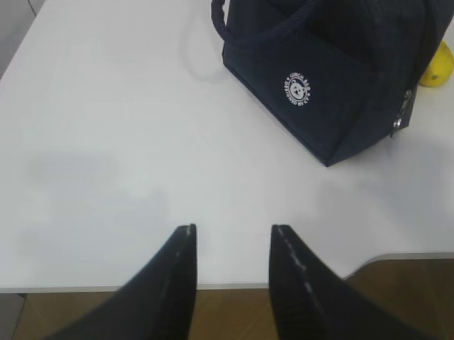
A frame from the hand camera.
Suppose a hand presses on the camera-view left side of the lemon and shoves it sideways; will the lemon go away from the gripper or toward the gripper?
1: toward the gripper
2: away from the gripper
2: away from the gripper
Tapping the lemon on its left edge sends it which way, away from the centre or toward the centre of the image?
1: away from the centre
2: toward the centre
1: away from the centre
